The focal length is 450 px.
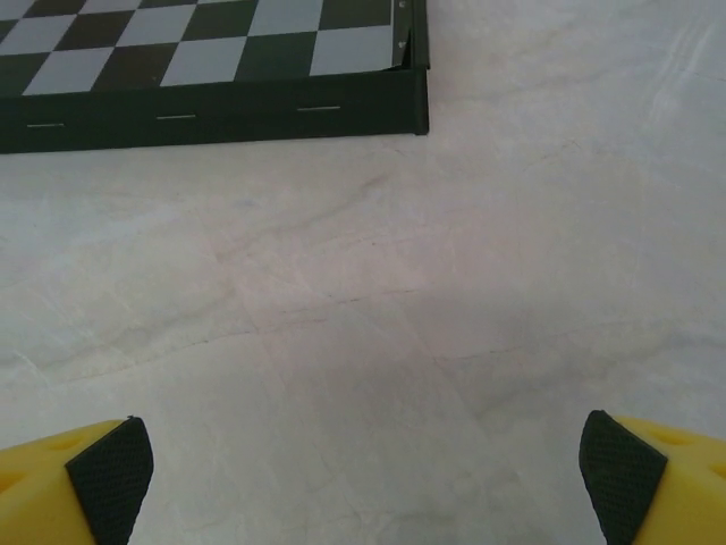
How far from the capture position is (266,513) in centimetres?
15.5

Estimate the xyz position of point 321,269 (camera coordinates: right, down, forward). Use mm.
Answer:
(-17, -2, 207)

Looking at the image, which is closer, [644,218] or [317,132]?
[644,218]

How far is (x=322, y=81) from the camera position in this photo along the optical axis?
0.220 meters

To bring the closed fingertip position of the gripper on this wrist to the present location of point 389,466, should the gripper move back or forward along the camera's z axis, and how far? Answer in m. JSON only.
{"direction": "forward", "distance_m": 0.066}

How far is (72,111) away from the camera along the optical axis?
0.243m

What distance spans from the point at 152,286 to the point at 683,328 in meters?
0.230

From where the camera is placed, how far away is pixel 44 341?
20.2 cm

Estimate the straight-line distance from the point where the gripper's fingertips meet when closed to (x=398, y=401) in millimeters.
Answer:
81

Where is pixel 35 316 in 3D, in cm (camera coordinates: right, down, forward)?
(-15.3, 2.0, 21.0)

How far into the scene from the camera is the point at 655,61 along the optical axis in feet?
0.845

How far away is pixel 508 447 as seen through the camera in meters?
0.158

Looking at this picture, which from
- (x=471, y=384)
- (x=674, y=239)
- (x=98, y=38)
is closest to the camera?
(x=471, y=384)

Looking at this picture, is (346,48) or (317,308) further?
(346,48)

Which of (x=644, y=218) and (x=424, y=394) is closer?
(x=424, y=394)

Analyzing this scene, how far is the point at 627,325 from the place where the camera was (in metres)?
0.177

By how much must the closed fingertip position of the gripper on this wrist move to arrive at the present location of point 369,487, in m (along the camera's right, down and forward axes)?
(0.003, 0.040, 0.063)

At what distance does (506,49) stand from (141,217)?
0.241 m

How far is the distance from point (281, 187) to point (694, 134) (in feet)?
0.703

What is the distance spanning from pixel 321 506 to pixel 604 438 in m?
0.105

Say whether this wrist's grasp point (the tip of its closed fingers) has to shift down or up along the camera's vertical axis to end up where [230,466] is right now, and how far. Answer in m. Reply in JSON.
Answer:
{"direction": "down", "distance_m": 0.036}

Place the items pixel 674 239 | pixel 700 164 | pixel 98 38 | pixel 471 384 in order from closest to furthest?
pixel 471 384 → pixel 674 239 → pixel 700 164 → pixel 98 38

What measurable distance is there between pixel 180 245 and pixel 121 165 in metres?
0.080

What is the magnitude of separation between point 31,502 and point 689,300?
8.53 inches

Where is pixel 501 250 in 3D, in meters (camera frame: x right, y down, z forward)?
(0.065, -0.011, 0.202)

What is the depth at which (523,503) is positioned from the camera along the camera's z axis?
0.148 meters

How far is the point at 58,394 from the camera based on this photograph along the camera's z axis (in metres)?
0.188
